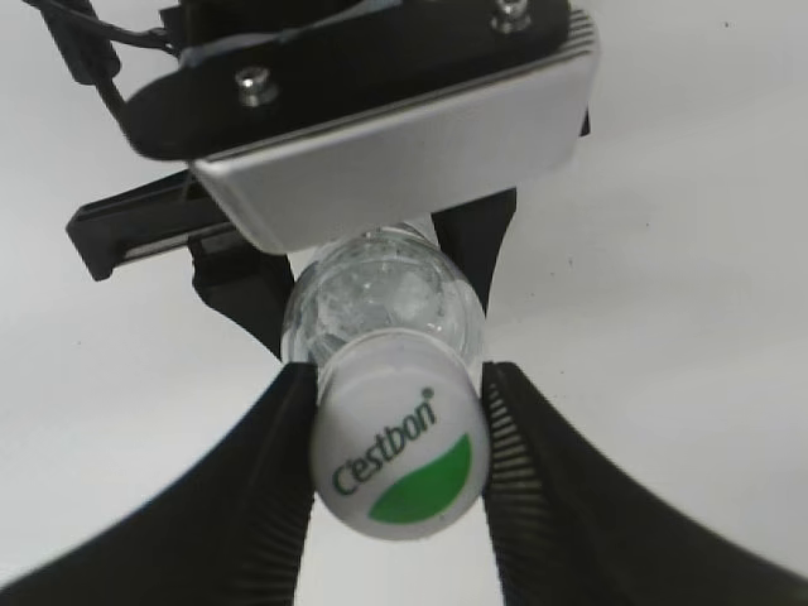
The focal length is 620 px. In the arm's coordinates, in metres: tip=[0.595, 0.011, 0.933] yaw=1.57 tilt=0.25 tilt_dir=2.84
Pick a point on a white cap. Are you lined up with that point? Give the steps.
White cap: pixel (398, 436)
Going straight down, the gripper lands at: (401, 410)
Error right in the image ~ -0.003 m
Error up in the image ~ 0.006 m (measured in the arm's xy plane; from this camera angle, the point appears below the landing spot)
Image right, in the arm's axes = (cos(yaw), sin(yaw)) = (cos(1.57), sin(1.57)) = (0.001, 1.000)
Image up, in the arm's axes = (-sin(yaw), cos(yaw)) = (-1.000, 0.001)
Move = error right * image right + error up * image up = -0.003 * (0.001, 1.000) + 0.006 * (-1.000, 0.001) = (-0.006, -0.003) m
New position = tip + move = (0.595, 0.011) + (-0.006, -0.003) = (0.589, 0.008) m
Distance to move = sqrt((-0.006)**2 + (-0.003)**2) = 0.007 m
Lined up (within 0.02 m)? 0.007 < 0.02, so yes
